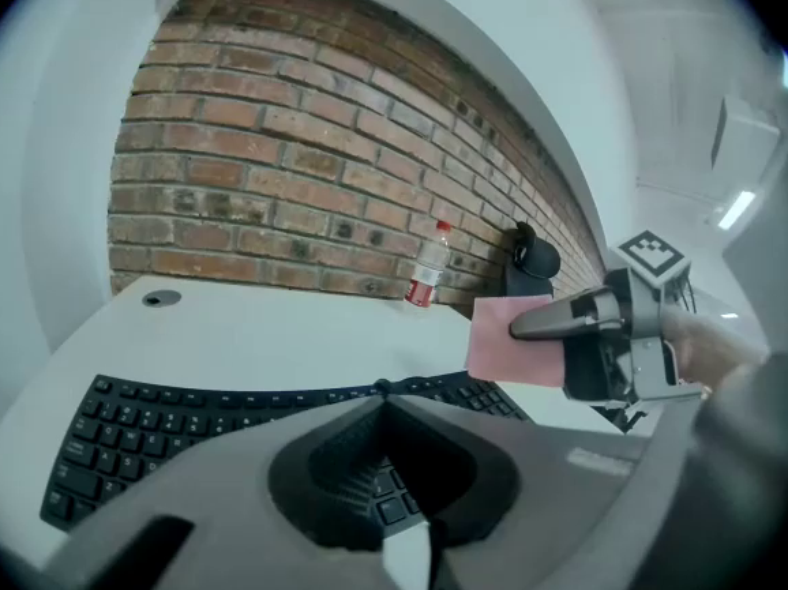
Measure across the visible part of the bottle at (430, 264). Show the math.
Real size: about 19.0 cm
Endpoints: (415, 304), (447, 222)
Size in pixels = sqrt((447 - 415)^2 + (304 - 222)^2) = 88 px
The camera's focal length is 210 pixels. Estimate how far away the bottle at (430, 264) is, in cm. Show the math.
Distance from the camera = focal length * real size / size in pixels = 210 * 19.0 / 88 = 45.3 cm
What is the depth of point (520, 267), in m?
0.58
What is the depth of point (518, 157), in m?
0.55
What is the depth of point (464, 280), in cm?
65.9
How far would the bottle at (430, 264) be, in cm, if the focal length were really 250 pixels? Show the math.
Distance from the camera = focal length * real size / size in pixels = 250 * 19.0 / 88 = 54.0 cm
